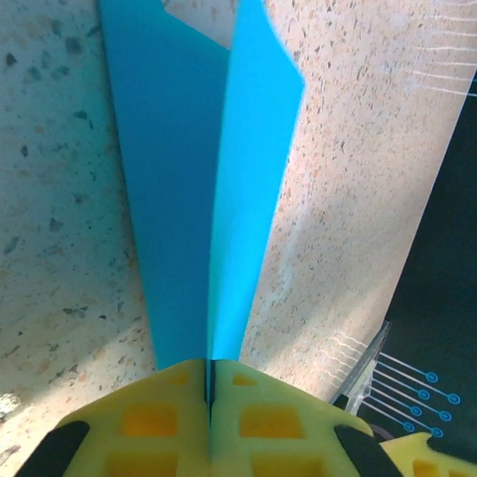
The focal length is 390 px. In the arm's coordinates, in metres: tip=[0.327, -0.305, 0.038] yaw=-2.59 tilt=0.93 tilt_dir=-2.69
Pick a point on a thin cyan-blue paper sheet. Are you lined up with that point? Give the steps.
Thin cyan-blue paper sheet: at (207, 111)
Where the gripper would land if lowered straight down: (133, 330)
Gap right in the image ≈ 0.016 m
Gap up in the image ≈ 0.058 m
Image right, in the arm's axes = (cos(yaw), sin(yaw)) = (cos(-2.59), sin(-2.59)) = (-0.852, -0.524)
Image up, in the arm's axes = (-sin(yaw), cos(yaw)) = (0.524, -0.852)
Move = gap right × image right + gap up × image up = 0.016 × (-0.852, -0.524) + 0.058 × (0.524, -0.852) = (0.017, -0.058) m
New position = tip + move = (0.327, -0.305) + (0.017, -0.058) = (0.344, -0.363) m
Length of the move = √(0.017² + (-0.058)²) = 0.060 m
Lined up (within 0.02 m)? 0.060 ≥ 0.02, so no
